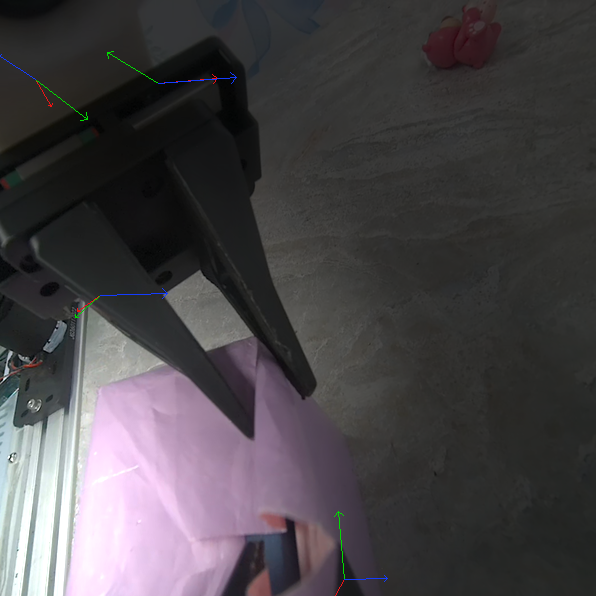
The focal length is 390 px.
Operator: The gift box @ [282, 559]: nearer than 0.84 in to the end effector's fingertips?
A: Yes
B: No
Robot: A
